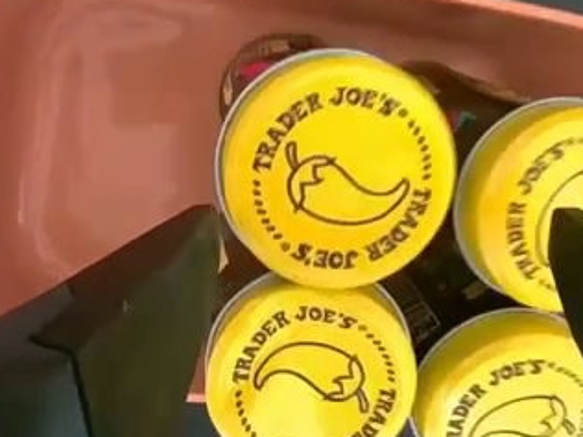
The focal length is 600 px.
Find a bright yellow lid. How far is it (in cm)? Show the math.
Position in the image: (334, 146)
Endpoints: (218, 168), (454, 168)
Apparent size = 454 - 218 = 236 px
True size ≈ 4.8 cm
Distance = focal length × true size / apparent size = 600 × 4.8 / 236 = 12.2 cm
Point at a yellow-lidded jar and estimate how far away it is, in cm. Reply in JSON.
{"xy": [563, 155], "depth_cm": 13.0}
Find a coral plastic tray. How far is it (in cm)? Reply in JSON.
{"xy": [63, 17], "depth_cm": 20.2}
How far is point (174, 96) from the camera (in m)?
0.217
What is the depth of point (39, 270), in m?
0.217
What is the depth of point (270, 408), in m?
0.133
